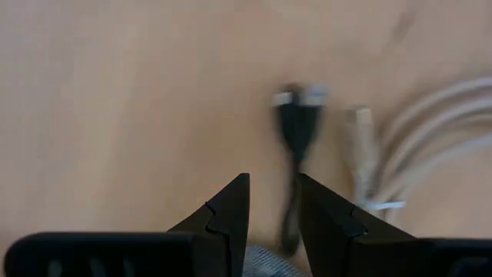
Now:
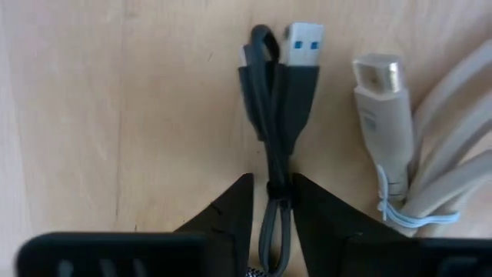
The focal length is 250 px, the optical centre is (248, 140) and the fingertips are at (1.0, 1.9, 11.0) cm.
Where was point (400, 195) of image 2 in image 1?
[370, 190]
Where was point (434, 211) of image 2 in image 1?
[390, 200]
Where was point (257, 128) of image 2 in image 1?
[287, 144]
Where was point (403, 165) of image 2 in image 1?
[371, 170]
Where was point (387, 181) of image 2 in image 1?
[362, 182]
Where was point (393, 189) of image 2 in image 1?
[366, 187]
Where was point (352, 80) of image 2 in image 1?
[343, 118]
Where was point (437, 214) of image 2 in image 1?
[392, 201]
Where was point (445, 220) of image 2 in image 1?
[396, 206]
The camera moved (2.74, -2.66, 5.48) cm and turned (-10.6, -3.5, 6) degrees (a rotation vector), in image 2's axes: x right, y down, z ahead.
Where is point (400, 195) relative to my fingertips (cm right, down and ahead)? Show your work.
In image 1: (370, 190)
Lens distortion: small
With the camera's turn undone = (370, 190) rotated by (10.6, 3.5, -6) degrees = (390, 130)
Disparity in y = 130 − 195 = -65 px
Pixels from centre = 130 − 140 = -10 px
Depth = (focal length × move down − pixels from centre × move ahead) ÷ disparity = (250 × (-2.66) − (-10) × 5.48) ÷ (-65) = (-665 − (-54.8)) ÷ (-65) = -610.2 ÷ (-65) = 9.4 cm
Right of the camera = (x − centre x) × depth ÷ focal length = (400 − 248) × 9.4 ÷ 250 = 5.7 cm
Down from the camera = (y − centre y) × depth ÷ focal length = (195 − 140) × 9.4 ÷ 250 = 2.1 cm
From the fingertips = (right, down, depth) − fingertips = (5.7, 2.1, 9.4) − (1.0, 1.9, 11.0) = (4.7, 0.2, -1.6) cm
Between the fingers? maybe
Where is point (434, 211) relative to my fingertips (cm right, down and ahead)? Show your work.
In image 1: (390, 200)
Lens distortion: small
With the camera's turn undone = (390, 200) rotated by (10.6, 3.5, -6) degrees = (411, 138)
Disparity in y = 138 − 211 = -73 px
Pixels from centre = 138 − 140 = -2 px
Depth = (focal length × move down − pixels from centre × move ahead) ÷ disparity = (250 × (-2.66) − (-2) × 5.48) ÷ (-73) = (-665 − (-10.96)) ÷ (-73) = -654.04 ÷ (-73) = 9.0 cm
Right of the camera = (x − centre x) × depth ÷ focal length = (434 − 248) × 9.0 ÷ 250 = 6.7 cm
Down from the camera = (y − centre y) × depth ÷ focal length = (211 − 140) × 9.0 ÷ 250 = 2.6 cm
From the fingertips = (right, down, depth) − fingertips = (6.7, 2.6, 9.0) − (1.0, 1.9, 11.0) = (5.7, 0.7, -2.0) cm
Between the fingers? no
